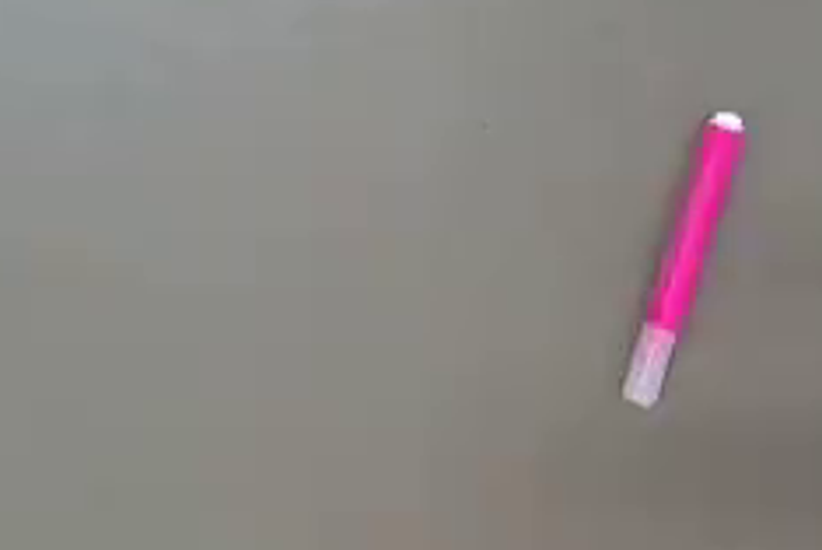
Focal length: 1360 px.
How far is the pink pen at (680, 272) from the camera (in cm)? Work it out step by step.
Real span: about 13.3 cm
Opposite edges: (638, 405), (730, 115)
Apparent span = sqrt((730 - 638)^2 + (405 - 115)^2) = 304 px
Distance from the camera = focal length * real span / apparent span = 1360 * 13.3 / 304 = 59.5 cm
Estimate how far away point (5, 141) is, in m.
0.604
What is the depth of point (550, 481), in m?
0.620
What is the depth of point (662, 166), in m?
0.595
